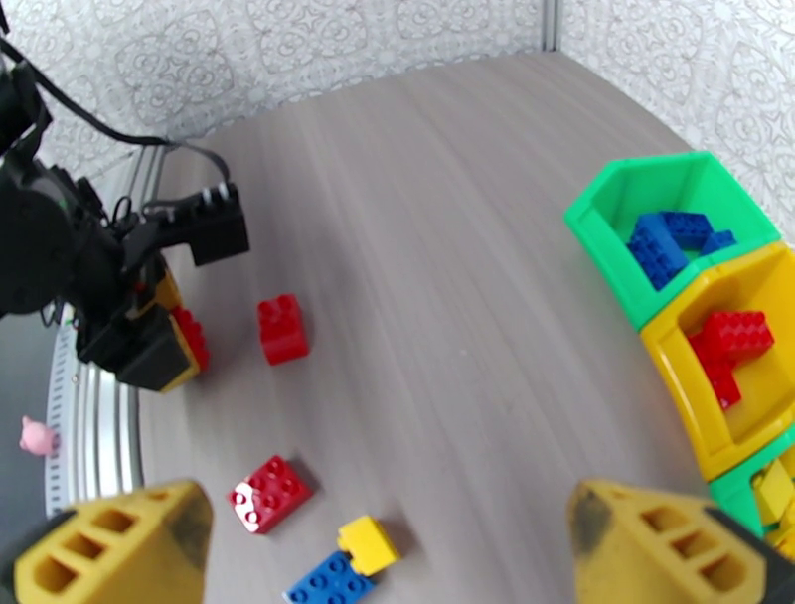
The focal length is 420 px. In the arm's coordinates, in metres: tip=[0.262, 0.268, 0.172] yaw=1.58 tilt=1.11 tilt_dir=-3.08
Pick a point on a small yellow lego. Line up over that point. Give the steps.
Small yellow lego: pixel (363, 537)
Where the gripper would land: (429, 543)
Offset right in the image ≈ -0.035 m
Offset up in the image ≈ 0.002 m
Image right, in the arm's axes = (cos(yaw), sin(yaw)) = (cos(1.58), sin(1.58)) = (-0.009, 1.000)
Image up, in the arm's axes = (-sin(yaw), cos(yaw)) = (-1.000, -0.009)
Move = offset right · image right + offset up · image up = -0.035 · (-0.009, 1.000) + 0.002 · (-1.000, -0.009) = (-0.002, -0.035) m
Target = tip + move = (0.262, 0.268) + (-0.002, -0.035) = (0.260, 0.233) m
Distance to move = √((-0.002)² + (-0.035)²) = 0.035 m
Lined up to begin with (within 0.02 m)? 0.035 ≥ 0.02, so no
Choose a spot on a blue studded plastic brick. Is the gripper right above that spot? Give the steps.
Blue studded plastic brick: pixel (332, 583)
Where the gripper would land: (429, 543)
Offset right in the image ≈ -0.055 m
Offset up in the image ≈ -0.027 m
Image right, in the arm's axes = (cos(yaw), sin(yaw)) = (cos(1.58), sin(1.58)) = (-0.009, 1.000)
Image up, in the arm's axes = (-sin(yaw), cos(yaw)) = (-1.000, -0.009)
Move = offset right · image right + offset up · image up = -0.055 · (-0.009, 1.000) + (-0.027) · (-1.000, -0.009) = (0.027, -0.055) m
Target = tip + move = (0.262, 0.268) + (0.027, -0.055) = (0.289, 0.213) m
Distance to move = √(0.027² + (-0.055)²) = 0.061 m
Lined up (within 0.02 m)? 0.061 ≥ 0.02, so no
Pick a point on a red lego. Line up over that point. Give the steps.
Red lego: pixel (268, 496)
Where the gripper would land: (429, 543)
Offset right in the image ≈ -0.096 m
Offset up in the image ≈ 0.027 m
Image right, in the arm's axes = (cos(yaw), sin(yaw)) = (cos(1.58), sin(1.58)) = (-0.009, 1.000)
Image up, in the arm's axes = (-sin(yaw), cos(yaw)) = (-1.000, -0.009)
Move = offset right · image right + offset up · image up = -0.096 · (-0.009, 1.000) + 0.027 · (-1.000, -0.009) = (-0.026, -0.096) m
Target = tip + move = (0.262, 0.268) + (-0.026, -0.096) = (0.236, 0.172) m
Distance to move = √((-0.026)² + (-0.096)²) = 0.099 m
Lined up to begin with (within 0.02 m)? 0.099 ≥ 0.02, so no
